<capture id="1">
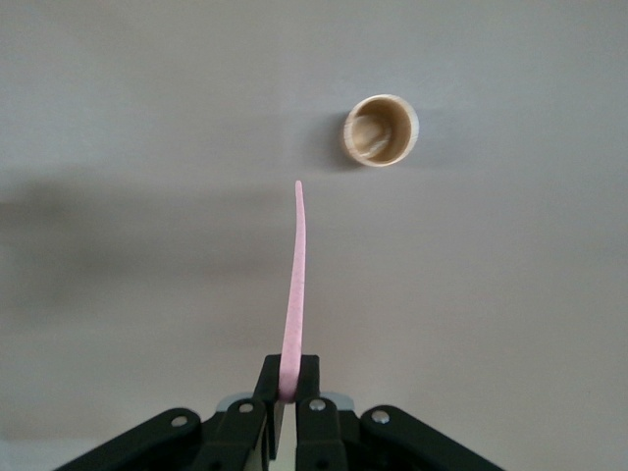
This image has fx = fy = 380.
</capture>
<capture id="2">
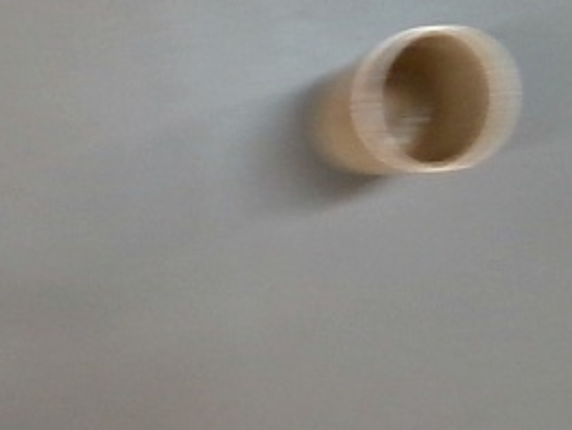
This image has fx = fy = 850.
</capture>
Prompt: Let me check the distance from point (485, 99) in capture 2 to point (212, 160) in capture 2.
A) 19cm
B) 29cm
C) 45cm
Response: A

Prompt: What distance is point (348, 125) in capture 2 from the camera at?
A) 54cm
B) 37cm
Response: A

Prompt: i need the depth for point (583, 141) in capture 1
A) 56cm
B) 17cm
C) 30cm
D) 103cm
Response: A

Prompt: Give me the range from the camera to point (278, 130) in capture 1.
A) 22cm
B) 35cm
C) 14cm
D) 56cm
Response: D

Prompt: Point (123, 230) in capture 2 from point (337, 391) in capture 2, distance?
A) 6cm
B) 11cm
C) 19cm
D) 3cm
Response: C

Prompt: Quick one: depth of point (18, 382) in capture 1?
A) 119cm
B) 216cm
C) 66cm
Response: C

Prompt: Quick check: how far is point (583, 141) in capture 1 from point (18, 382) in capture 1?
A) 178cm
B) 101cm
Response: B

